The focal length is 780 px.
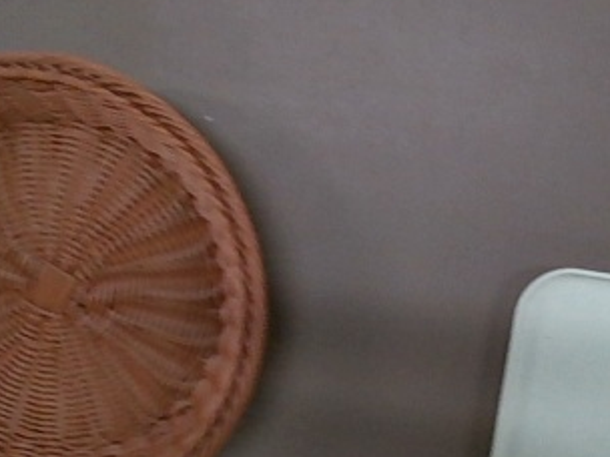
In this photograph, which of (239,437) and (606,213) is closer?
(606,213)

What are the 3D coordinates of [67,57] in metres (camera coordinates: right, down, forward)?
(-0.137, -0.099, 0.467)

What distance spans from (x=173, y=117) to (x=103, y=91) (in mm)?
45

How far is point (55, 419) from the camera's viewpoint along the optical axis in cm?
53.1

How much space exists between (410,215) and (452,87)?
85mm

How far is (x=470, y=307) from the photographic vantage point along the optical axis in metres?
0.495

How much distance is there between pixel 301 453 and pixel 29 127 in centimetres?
27.9

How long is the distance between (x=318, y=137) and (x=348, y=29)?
0.231 feet

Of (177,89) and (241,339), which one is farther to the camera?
(177,89)

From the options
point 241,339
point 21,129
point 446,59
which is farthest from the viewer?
point 21,129

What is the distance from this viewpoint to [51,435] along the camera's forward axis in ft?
1.744

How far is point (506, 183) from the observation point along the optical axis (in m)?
0.487

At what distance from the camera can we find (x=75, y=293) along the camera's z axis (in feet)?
1.710

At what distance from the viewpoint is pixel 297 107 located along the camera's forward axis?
0.505 m

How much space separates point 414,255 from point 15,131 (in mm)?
271

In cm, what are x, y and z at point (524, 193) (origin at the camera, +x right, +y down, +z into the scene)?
(14.0, -2.2, 48.6)

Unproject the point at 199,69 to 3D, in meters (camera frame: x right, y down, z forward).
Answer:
(-0.067, -0.102, 0.513)

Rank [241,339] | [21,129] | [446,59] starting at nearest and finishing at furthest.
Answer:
[241,339]
[446,59]
[21,129]

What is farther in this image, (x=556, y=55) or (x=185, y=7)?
(x=185, y=7)

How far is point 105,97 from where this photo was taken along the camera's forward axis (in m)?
0.465

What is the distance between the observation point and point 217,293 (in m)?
0.504

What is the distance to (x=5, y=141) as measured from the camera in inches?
20.59

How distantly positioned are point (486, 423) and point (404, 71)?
234 mm
